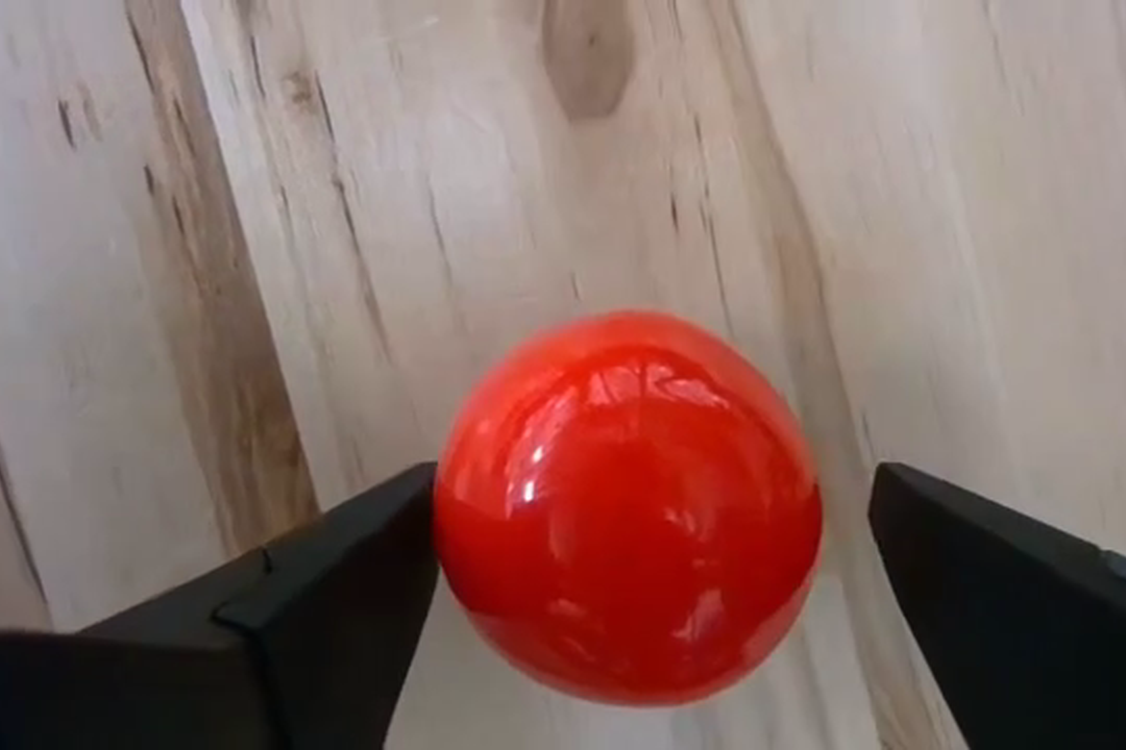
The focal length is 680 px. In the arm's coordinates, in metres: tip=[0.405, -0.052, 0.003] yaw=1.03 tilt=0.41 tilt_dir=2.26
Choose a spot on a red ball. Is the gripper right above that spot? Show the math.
Red ball: pixel (630, 503)
Spot straight below the gripper: (675, 498)
Offset right in the picture ≈ -0.012 m
Offset up in the picture ≈ 0.003 m
Picture right, in the arm's axes = (cos(yaw), sin(yaw)) = (cos(1.03), sin(1.03)) = (0.515, 0.857)
Picture up, in the arm's axes = (-sin(yaw), cos(yaw)) = (-0.857, 0.515)
Move = offset right × picture right + offset up × picture up = -0.012 × (0.515, 0.857) + 0.003 × (-0.857, 0.515) = (-0.009, -0.009) m
Target = tip + move = (0.405, -0.052) + (-0.009, -0.009) = (0.396, -0.061) m
Length of the move = √((-0.009)² + (-0.009)²) = 0.013 m
Lined up (within 0.02 m)? 0.013 < 0.02, so yes
